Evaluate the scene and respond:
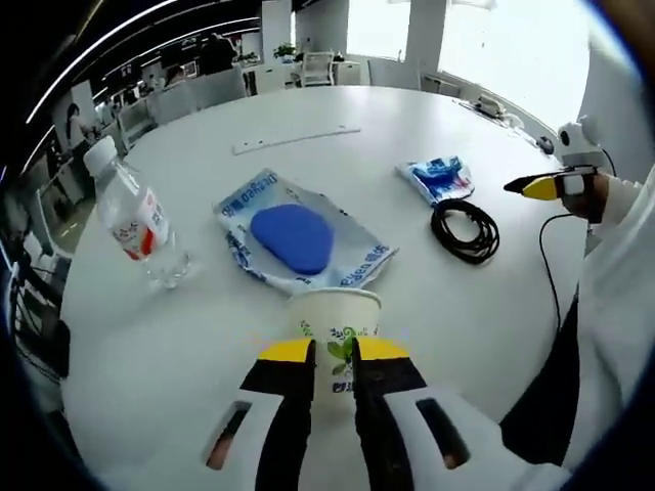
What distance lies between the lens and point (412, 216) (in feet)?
0.93

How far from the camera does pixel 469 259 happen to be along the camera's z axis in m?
0.23

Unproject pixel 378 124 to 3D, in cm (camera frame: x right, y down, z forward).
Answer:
(11.7, -31.5, 50.4)

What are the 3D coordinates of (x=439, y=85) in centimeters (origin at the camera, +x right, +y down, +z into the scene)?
(106.5, -159.0, 155.1)

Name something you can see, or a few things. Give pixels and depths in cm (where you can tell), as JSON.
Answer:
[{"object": "coiled black cable", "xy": [466, 230]}, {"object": "clear water bottle", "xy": [138, 223]}, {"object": "white paper cup", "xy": [333, 317], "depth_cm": 11.6}, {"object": "small blue packet", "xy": [438, 179], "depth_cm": 31.8}, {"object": "crinkled blue-and-white bag", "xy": [353, 260], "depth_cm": 22.7}, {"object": "thin white strip", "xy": [297, 137], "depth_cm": 42.6}]

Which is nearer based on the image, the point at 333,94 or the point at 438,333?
the point at 438,333

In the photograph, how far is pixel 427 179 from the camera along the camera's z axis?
0.31 metres

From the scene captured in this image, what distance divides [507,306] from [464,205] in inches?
6.43

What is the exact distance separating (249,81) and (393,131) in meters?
2.88

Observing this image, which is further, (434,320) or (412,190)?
(412,190)

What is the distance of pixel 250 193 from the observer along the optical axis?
0.27 metres

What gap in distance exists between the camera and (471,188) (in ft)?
1.09

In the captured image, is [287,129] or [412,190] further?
[287,129]

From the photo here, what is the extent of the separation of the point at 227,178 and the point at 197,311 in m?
0.23

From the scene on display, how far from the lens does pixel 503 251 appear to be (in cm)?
25.0

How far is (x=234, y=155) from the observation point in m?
0.38

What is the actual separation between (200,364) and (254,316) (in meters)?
0.08

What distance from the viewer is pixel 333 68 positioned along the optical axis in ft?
8.00
